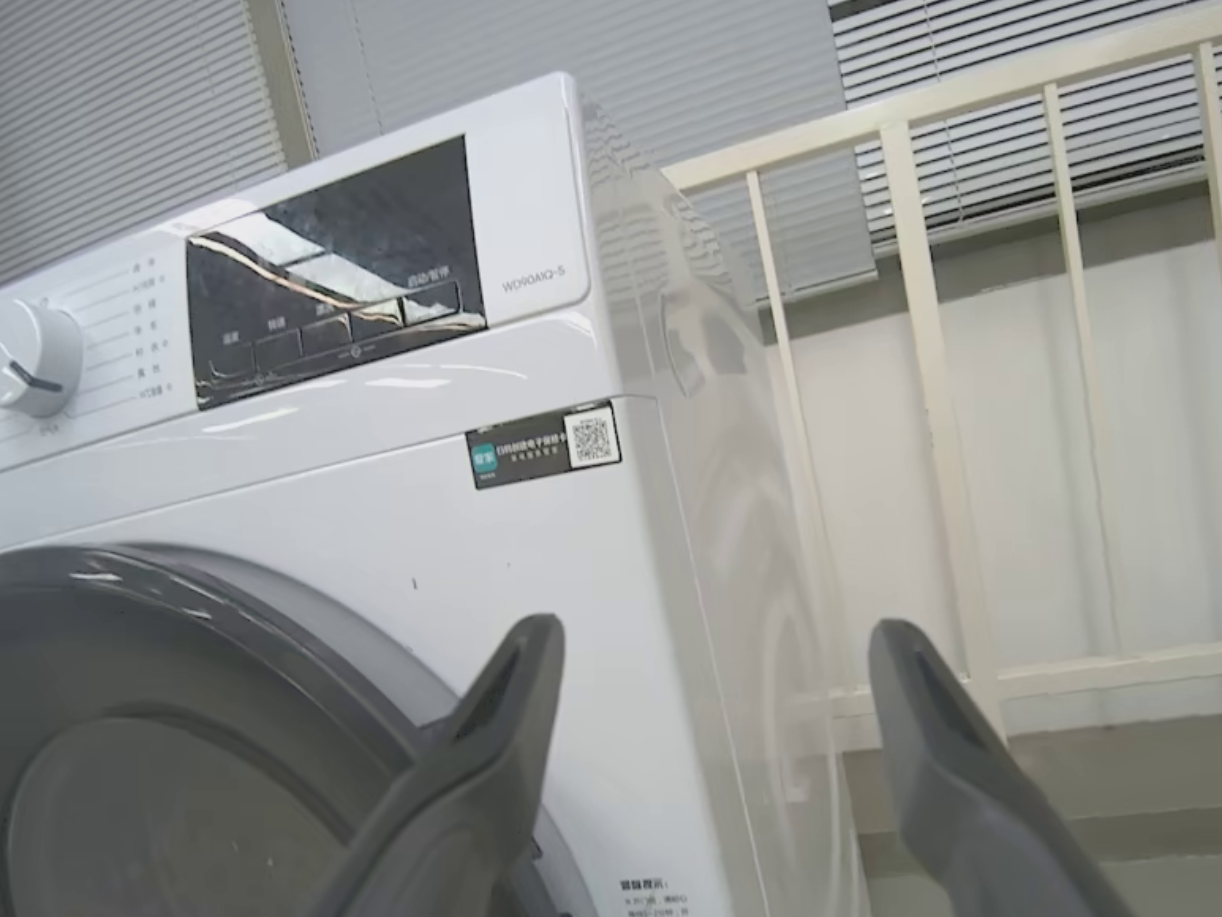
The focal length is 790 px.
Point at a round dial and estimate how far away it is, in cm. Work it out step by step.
Location: (30, 356)
Opposite edges: (18, 410), (43, 306)
Size in pixels = √((43 − 18)² + (410 − 306)²) = 107 px
True size ≈ 5.1 cm
Distance from the camera = focal length × true size / size in pixels = 790 × 5.1 / 107 = 37.7 cm
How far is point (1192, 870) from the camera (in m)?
0.98
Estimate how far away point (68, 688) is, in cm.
38.6
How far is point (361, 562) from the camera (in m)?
0.33
